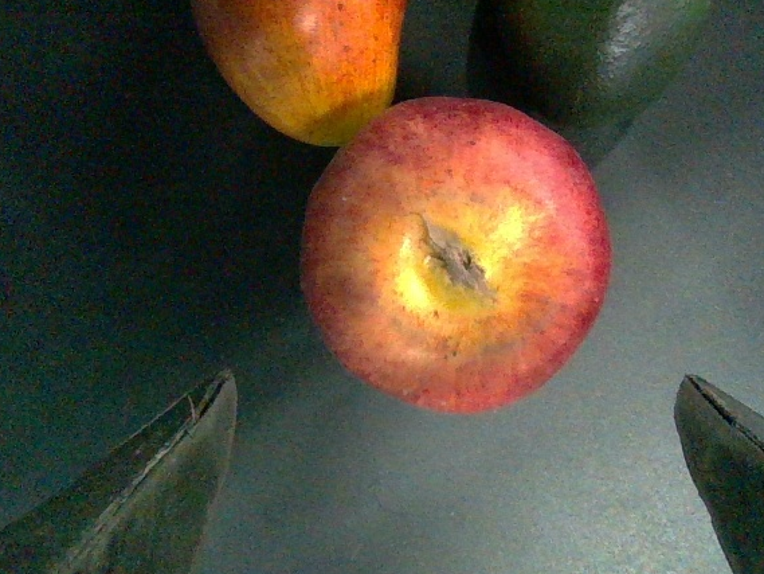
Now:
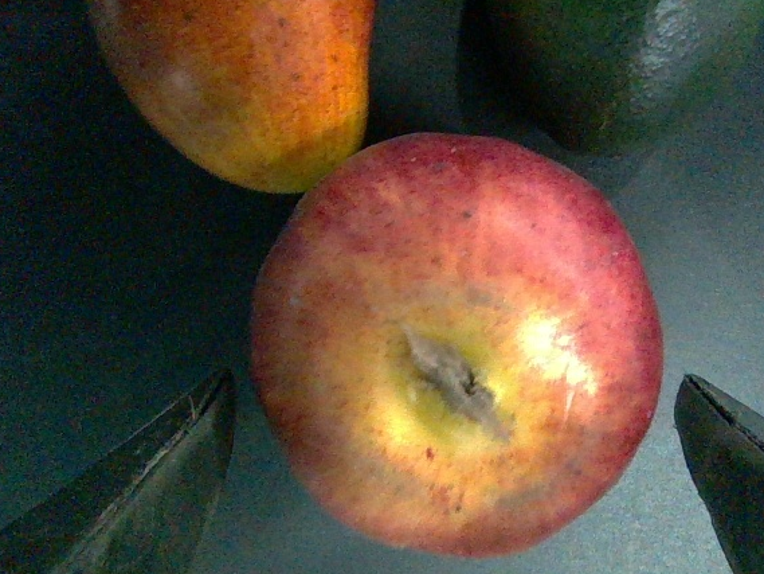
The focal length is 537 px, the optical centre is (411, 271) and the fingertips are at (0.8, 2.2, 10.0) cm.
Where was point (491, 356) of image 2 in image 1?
[484, 242]
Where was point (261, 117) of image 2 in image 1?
[317, 78]
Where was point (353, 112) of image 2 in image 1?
[386, 82]
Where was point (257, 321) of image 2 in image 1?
[312, 218]
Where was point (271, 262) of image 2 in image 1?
[327, 175]
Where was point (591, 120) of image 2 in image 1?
[568, 95]
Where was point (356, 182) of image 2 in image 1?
[393, 120]
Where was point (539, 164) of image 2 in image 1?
[525, 119]
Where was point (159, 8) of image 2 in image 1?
out of view
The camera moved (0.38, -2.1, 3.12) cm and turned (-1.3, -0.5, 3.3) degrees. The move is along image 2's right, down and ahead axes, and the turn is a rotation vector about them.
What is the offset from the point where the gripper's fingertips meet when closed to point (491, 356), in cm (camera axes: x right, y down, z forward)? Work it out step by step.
In image 1: (484, 242)
Lens distortion: small
With the camera's turn undone = (484, 242) rotated by (1.3, 0.5, -3.3) degrees = (487, 225)
Shift in y = 225 - 356 = -131 px
Pixels from centre = 225 - 271 = -46 px
Depth = (focal length · move down - pixels from centre · move ahead) / shift = (537 · (-2.1) - (-46) · 3.12) / (-131) = (-1127.7 - (-143.52)) / (-131) = -984.18 / (-131) = 7.5 cm
Right of the camera = (x - centre x) · depth / focal length = (491 - 411) · 7.5 / 537 = 1.1 cm
Down from the camera = (y - centre y) · depth / focal length = (356 - 271) · 7.5 / 537 = 1.2 cm
Offset = (right, down, depth) - fingertips = (1.1, 1.2, 7.5) - (0.8, 2.2, 10.0) = (0.3, -1.0, -2.5) cm
Would the fingertips close on that exact spot? no
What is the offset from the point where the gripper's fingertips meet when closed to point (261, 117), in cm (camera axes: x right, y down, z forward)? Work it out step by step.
In image 1: (317, 78)
Lens distortion: small
With the camera's turn undone = (317, 78) rotated by (1.3, 0.5, -3.3) degrees = (310, 70)
Shift in x = 310 - 261 = 49 px
Pixels from centre = 310 - 411 = -101 px
Depth = (focal length · move right - pixels from centre · move ahead) / shift = (537 · 0.38 - (-101) · 3.12) / 49 = (204.06 - (-315.12)) / 49 = 519.18 / 49 = 10.6 cm
Right of the camera = (x - centre x) · depth / focal length = (261 - 411) · 10.6 / 537 = -3.0 cm
Down from the camera = (y - centre y) · depth / focal length = (117 - 271) · 10.6 / 537 = -3.0 cm
Offset = (right, down, depth) - fingertips = (-3.0, -3.0, 10.6) - (0.8, 2.2, 10.0) = (-3.8, -5.2, 0.6) cm
Would the fingertips close on that exact spot? no
